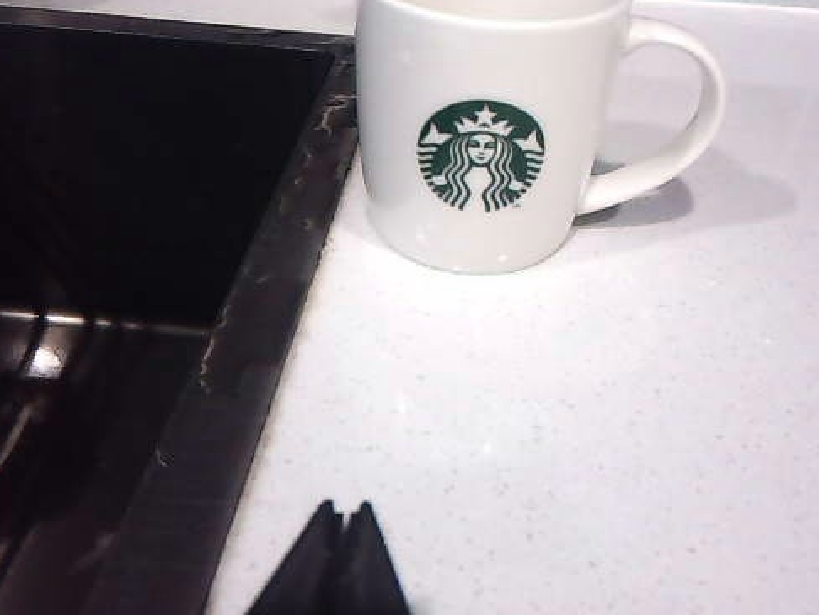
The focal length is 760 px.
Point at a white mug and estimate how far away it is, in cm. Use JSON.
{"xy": [492, 42], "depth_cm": 21.1}
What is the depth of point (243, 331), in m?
0.229
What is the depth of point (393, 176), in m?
0.252
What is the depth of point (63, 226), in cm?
47.2
